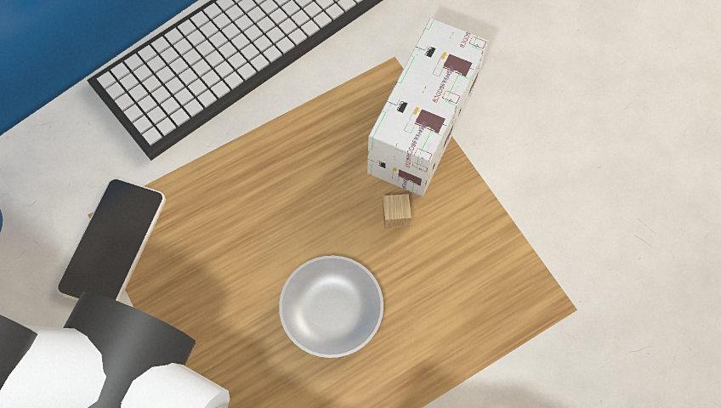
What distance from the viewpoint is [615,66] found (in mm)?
906

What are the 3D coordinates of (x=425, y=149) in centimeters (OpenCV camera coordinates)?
(6.6, -5.5, 75.9)

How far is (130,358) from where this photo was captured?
0.442m

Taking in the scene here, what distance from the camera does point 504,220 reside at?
831 millimetres

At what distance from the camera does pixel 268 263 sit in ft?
2.661

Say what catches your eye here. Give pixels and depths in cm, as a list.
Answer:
- bowl [331, 306]: 78.9 cm
- keyboard [212, 63]: 88.5 cm

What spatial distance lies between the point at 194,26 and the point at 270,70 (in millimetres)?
111

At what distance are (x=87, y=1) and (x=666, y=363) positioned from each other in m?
0.764

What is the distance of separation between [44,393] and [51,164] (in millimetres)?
507

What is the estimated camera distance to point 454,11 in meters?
0.935

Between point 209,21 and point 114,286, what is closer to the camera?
point 114,286

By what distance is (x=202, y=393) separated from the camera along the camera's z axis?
0.444 metres

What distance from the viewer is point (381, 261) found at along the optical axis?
0.812 meters

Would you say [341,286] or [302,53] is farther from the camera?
[302,53]

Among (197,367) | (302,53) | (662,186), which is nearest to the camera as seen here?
(197,367)

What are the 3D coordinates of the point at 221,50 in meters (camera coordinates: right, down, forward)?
(-0.165, -0.182, 0.892)

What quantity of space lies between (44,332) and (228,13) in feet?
1.890

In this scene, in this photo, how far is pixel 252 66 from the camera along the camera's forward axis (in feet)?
2.911
